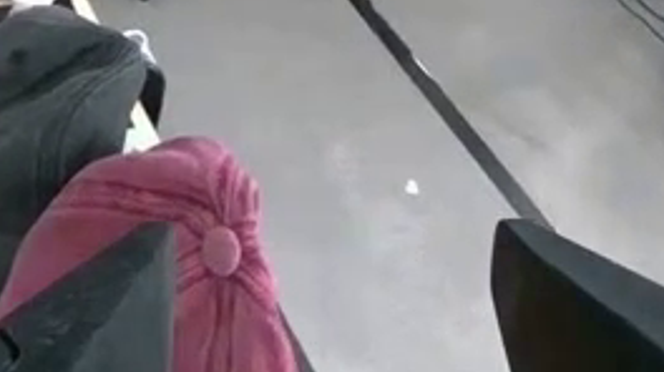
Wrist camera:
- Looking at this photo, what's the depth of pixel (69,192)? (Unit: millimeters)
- approx. 330 millimeters
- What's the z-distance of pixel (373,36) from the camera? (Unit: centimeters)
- approx. 253.2 centimeters
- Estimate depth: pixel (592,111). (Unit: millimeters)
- approx. 2624 millimeters
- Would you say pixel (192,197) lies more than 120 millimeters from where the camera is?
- yes
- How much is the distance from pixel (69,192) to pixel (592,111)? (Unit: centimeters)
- approx. 248.3 centimeters
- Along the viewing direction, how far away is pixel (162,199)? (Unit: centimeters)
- approx. 31.2 centimeters
